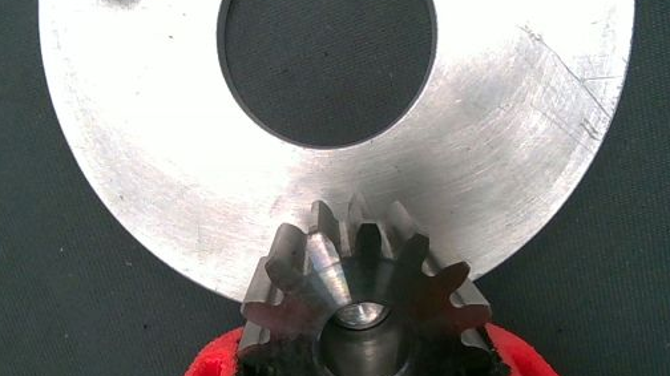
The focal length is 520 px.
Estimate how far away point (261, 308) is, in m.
0.081
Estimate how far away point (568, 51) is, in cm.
11.6
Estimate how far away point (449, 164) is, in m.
0.123
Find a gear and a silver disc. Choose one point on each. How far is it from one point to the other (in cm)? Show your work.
Gear: at (343, 347), depth ≈ 9.0 cm
Silver disc: at (500, 134), depth ≈ 12.1 cm
Difference across the image ≈ 5.8 cm
Depth difference = 12.1 - 9.0 = 3.1 cm
Total distance = √(difference across the image² + depth difference²) = √(5.8² + 3.1²) = 6.6 cm
